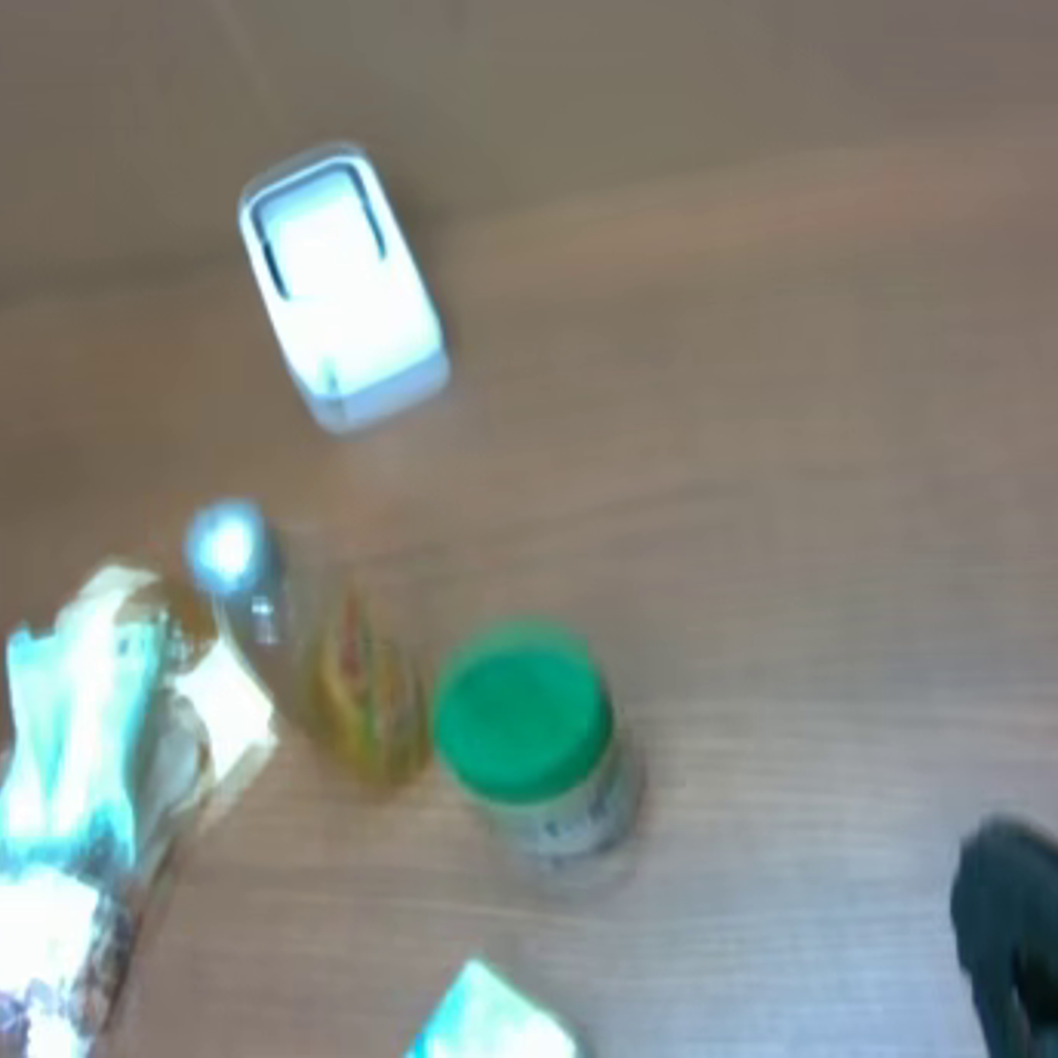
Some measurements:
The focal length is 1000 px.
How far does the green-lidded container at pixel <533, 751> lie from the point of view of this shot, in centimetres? 35.1 cm
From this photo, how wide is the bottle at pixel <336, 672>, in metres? 0.049 m
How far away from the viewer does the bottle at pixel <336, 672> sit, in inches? 14.8 in
